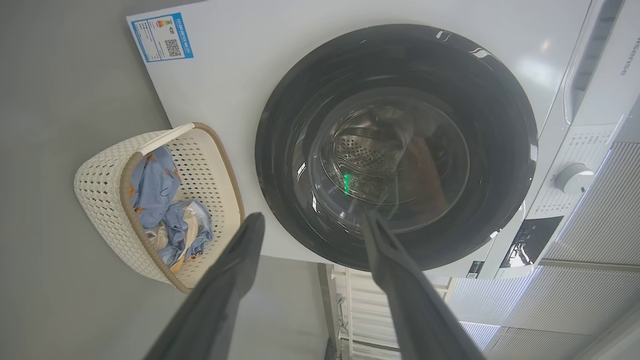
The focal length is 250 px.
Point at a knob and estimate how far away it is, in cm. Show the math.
Location: (574, 179)
Endpoints: (564, 192), (585, 166)
Apparent span = sqrt((585 - 564)^2 + (192 - 166)^2) = 33 px
True span: about 5.2 cm
Depth = focal length * true span / apparent span = 250 * 5.2 / 33 = 39.4 cm
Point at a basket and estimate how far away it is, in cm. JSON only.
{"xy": [103, 175], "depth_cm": 32.9}
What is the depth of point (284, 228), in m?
0.545
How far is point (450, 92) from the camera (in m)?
0.361
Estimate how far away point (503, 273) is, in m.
0.557
